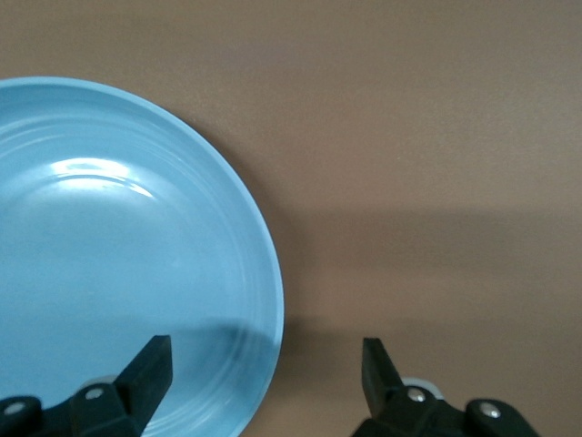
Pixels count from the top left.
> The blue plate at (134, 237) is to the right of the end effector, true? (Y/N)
N
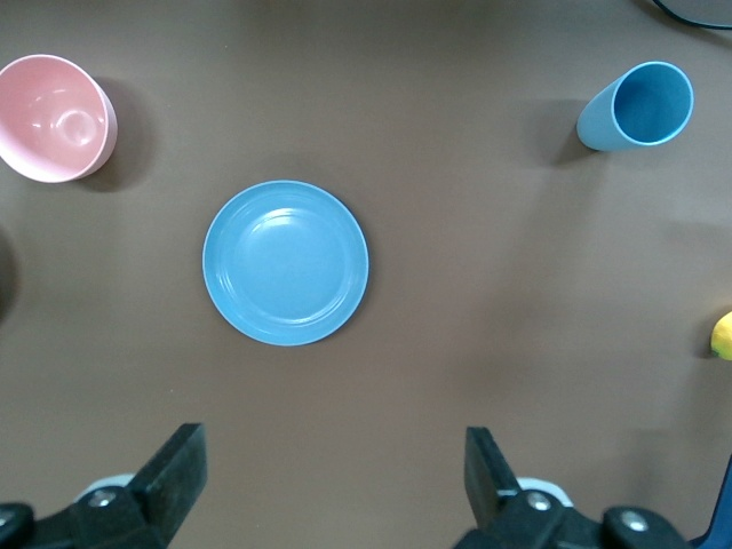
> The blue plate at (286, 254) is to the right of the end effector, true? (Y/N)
N
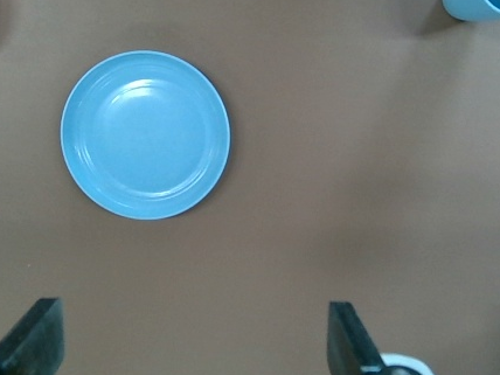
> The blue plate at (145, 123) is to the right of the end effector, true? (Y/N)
N
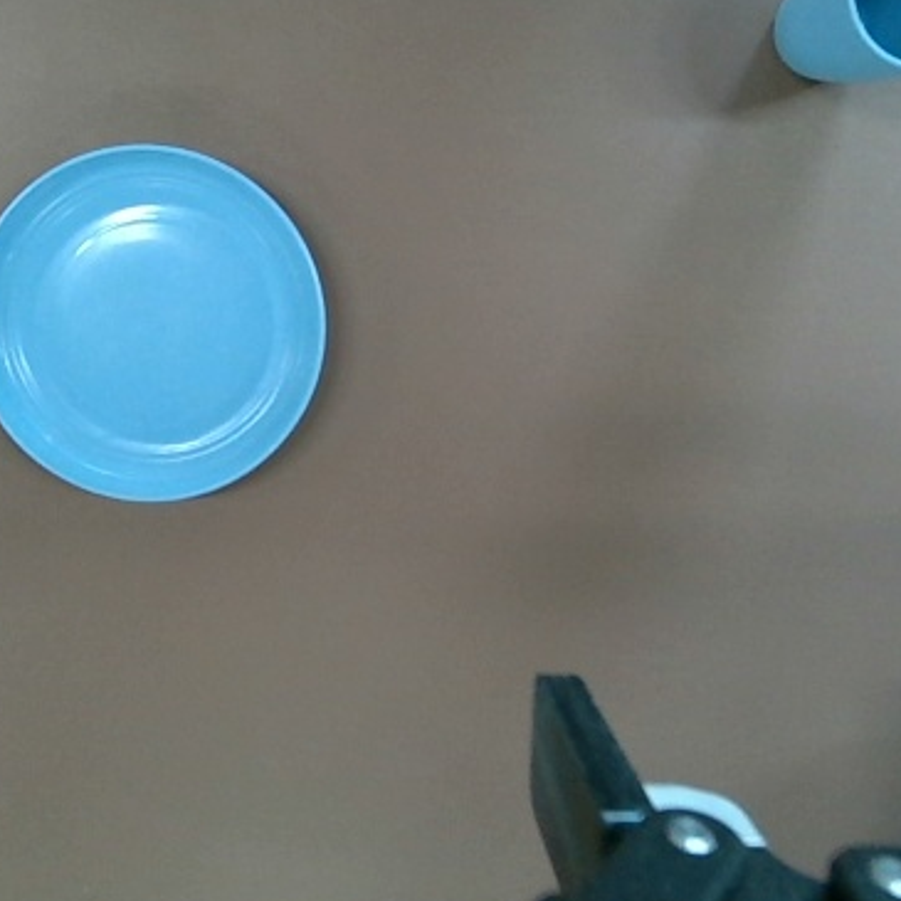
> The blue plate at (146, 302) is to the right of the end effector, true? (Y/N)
N
